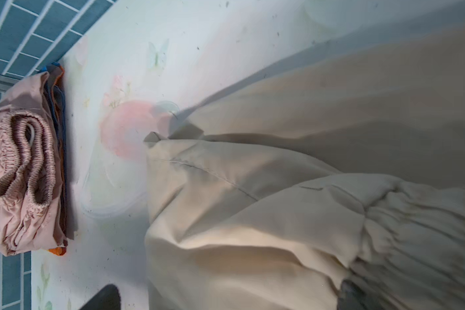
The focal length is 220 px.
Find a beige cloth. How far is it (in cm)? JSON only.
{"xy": [20, 182], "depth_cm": 36.4}
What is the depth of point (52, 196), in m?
0.393
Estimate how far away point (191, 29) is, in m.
0.238
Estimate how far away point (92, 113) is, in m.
0.370
